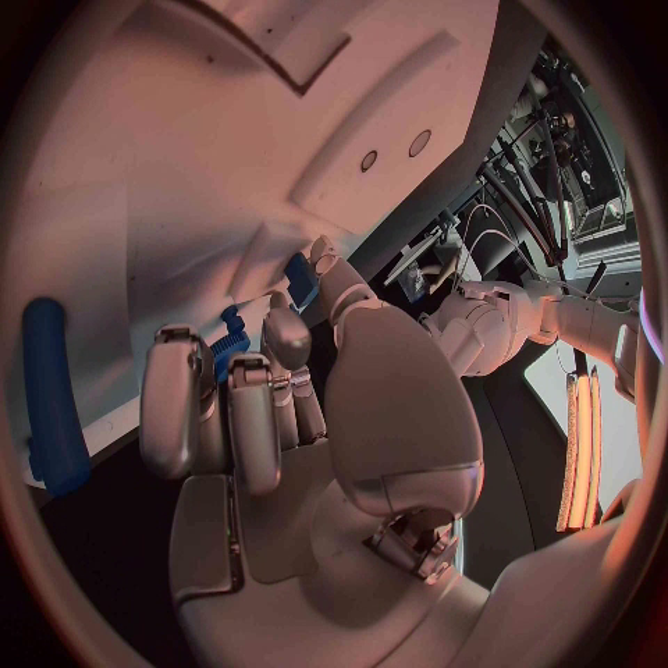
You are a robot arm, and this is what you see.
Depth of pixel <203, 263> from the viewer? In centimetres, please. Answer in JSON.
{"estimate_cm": 7.8}
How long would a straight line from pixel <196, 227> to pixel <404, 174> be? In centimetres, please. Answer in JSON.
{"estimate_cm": 15.1}
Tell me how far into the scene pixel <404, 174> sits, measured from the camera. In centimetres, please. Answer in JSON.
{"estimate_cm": 12.6}
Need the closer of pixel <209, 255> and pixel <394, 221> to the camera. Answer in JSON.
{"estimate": "pixel <209, 255>"}
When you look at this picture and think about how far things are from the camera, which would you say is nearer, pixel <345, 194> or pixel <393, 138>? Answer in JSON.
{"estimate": "pixel <393, 138>"}
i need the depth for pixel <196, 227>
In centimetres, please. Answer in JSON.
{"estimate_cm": 6.0}
